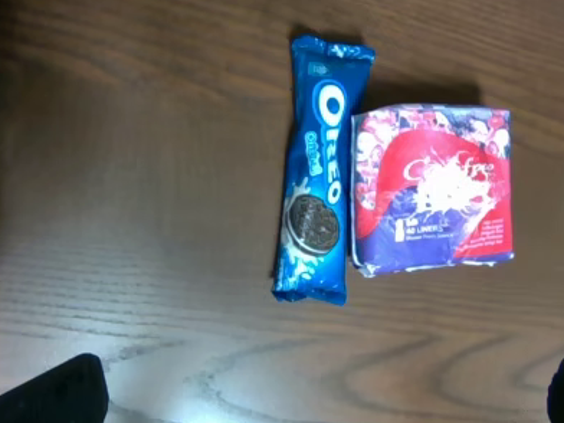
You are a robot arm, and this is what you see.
**Question:** Would the spot at pixel (558, 412) be farther from the viewpoint than the spot at pixel (472, 279)? Return a boolean.
**Answer:** false

**Question:** Would the spot at pixel (390, 357) be farther from the viewpoint than the spot at pixel (61, 390)? Return a boolean.
**Answer:** true

**Question:** I want to know how far the spot at pixel (39, 360) is from the camera. Tell me briefly.
**Answer:** 333 mm from the camera.

